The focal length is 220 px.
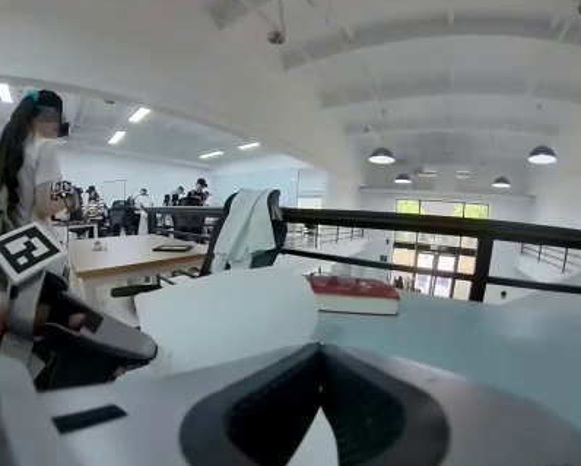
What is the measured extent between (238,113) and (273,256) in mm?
3155

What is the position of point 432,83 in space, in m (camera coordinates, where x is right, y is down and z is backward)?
(2.559, -2.875, -3.170)

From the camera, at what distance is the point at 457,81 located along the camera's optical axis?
288.4cm

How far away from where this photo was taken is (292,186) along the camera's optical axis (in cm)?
560.7

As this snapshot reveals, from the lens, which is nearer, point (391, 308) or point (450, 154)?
point (391, 308)

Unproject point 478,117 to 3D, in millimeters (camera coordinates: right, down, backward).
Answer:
(3908, -2571, -3396)

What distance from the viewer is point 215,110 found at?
2.933 metres

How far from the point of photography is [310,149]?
15.496 feet

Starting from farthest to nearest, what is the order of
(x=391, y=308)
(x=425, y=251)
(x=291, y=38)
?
1. (x=425, y=251)
2. (x=291, y=38)
3. (x=391, y=308)

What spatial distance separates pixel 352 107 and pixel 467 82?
2.430 meters

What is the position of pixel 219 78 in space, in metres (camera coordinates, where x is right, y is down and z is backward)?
(-1.084, -2.215, -2.835)

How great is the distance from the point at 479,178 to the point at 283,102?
5.245 metres

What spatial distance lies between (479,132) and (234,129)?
5259 mm

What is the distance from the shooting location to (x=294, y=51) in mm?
3158

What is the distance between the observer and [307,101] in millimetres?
4308

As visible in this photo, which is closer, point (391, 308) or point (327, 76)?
point (391, 308)

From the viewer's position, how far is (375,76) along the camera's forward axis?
11.383ft

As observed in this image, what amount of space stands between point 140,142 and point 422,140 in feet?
23.395

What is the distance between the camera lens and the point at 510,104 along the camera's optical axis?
263.2cm

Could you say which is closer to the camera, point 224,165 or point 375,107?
point 375,107

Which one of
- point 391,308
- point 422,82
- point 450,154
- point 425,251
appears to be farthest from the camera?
point 425,251

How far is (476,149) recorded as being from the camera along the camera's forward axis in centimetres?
423.8

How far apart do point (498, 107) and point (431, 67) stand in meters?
1.697
